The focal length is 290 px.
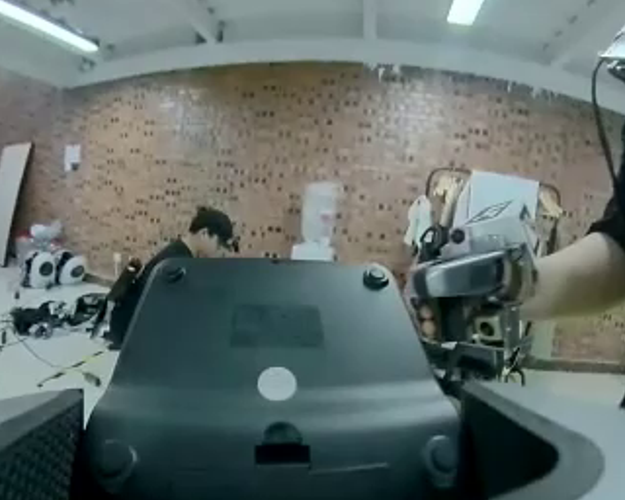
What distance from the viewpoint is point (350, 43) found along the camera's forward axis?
2294mm

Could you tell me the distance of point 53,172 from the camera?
9.735 ft

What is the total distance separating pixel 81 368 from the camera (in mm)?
1506

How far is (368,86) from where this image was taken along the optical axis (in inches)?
92.12

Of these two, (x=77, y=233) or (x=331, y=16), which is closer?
(x=331, y=16)

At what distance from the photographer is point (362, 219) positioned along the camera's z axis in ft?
8.153

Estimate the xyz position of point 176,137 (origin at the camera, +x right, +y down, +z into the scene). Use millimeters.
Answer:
(-1345, -1140, 2659)

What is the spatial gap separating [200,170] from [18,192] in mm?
2971

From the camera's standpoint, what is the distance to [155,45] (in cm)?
257.2

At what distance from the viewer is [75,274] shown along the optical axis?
9.244 feet

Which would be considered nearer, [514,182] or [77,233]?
[514,182]

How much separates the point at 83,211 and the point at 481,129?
14.099 ft

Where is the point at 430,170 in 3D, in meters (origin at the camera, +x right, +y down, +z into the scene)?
(0.984, -0.647, 2.353)

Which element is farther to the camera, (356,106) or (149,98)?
(149,98)

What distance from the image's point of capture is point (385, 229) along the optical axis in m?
2.466

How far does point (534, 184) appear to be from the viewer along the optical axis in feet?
6.142

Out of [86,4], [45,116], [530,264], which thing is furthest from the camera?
[45,116]

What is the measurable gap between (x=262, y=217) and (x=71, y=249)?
2.651 metres

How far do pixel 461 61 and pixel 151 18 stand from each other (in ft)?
9.695

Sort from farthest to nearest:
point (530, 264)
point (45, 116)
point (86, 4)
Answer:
point (45, 116) > point (86, 4) > point (530, 264)

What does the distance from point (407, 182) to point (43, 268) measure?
3877 millimetres

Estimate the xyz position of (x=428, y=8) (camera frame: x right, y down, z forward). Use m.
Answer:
(1.000, -1.950, 1.962)

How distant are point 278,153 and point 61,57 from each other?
3.077 metres
